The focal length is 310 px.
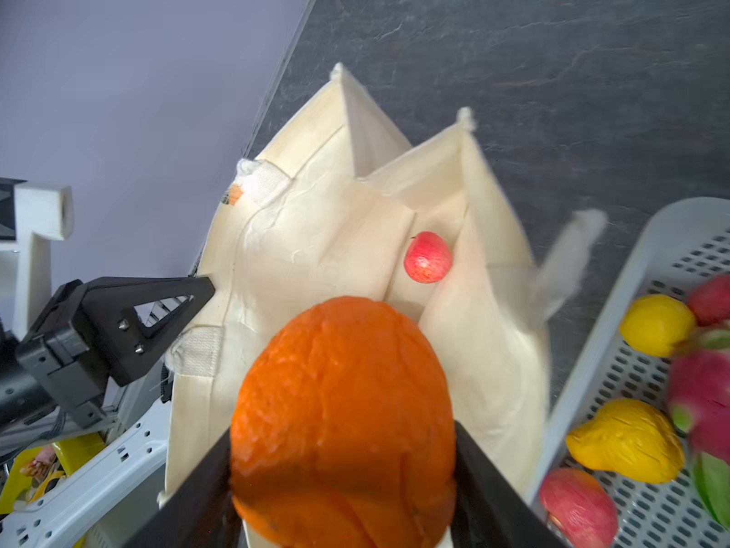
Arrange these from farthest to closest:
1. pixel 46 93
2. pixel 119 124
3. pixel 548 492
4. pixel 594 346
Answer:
pixel 119 124 → pixel 46 93 → pixel 548 492 → pixel 594 346

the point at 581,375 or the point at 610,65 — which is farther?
the point at 610,65

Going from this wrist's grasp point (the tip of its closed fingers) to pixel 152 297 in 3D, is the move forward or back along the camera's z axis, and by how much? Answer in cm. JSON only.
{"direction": "forward", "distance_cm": 12.3}

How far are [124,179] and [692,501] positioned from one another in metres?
0.821

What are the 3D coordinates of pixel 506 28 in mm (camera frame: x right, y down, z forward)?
(205, -336, 456)

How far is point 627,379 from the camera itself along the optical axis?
354mm

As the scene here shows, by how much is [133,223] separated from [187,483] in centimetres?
61.6

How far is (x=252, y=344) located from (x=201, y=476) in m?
0.222

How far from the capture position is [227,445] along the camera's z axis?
0.255 feet

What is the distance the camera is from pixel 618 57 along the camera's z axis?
15.79 inches

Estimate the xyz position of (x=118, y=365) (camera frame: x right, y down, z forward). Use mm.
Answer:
(-179, 62, 212)

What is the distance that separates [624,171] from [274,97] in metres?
0.582

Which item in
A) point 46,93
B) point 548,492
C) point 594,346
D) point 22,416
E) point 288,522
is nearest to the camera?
point 288,522

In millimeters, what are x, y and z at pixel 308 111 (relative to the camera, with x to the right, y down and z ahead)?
(-38, -103, 202)

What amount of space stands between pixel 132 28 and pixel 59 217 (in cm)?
43.0

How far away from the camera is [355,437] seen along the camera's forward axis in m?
0.069

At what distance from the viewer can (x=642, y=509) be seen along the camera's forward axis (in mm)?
336

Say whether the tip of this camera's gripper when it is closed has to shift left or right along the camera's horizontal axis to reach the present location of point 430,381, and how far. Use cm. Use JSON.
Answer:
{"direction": "right", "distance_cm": 2.4}

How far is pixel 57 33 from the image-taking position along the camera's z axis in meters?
0.363

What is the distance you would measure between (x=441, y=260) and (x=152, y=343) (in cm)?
31.1

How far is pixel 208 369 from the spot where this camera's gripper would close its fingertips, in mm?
203

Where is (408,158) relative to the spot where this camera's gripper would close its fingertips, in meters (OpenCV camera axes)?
(0.033, -0.110, 0.084)

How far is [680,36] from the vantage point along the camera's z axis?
0.382 m

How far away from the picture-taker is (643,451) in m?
0.291

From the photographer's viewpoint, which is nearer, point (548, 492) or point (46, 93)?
point (548, 492)

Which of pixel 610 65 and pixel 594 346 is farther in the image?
pixel 610 65

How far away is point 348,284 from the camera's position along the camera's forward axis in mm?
389
